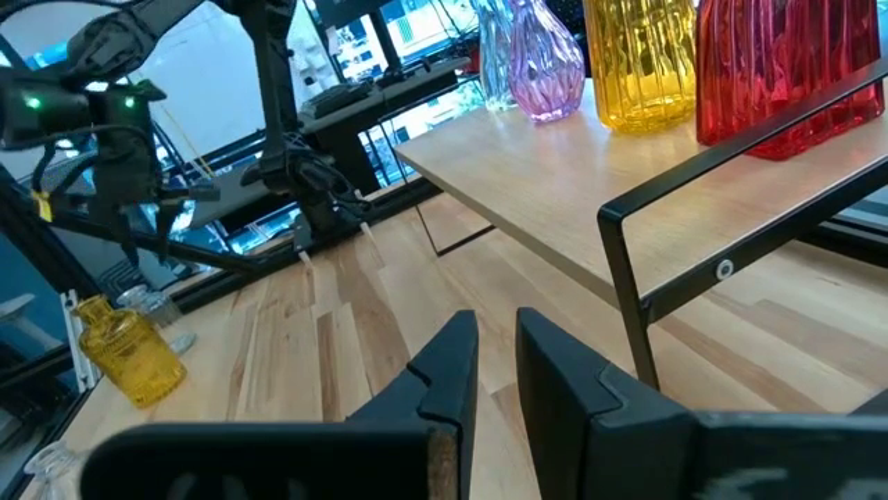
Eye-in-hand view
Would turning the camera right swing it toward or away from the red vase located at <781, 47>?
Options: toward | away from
toward
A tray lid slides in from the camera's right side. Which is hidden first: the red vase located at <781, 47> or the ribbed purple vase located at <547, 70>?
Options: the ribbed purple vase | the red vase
the red vase
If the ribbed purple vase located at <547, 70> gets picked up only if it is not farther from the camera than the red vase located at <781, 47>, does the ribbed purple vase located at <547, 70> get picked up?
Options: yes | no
no
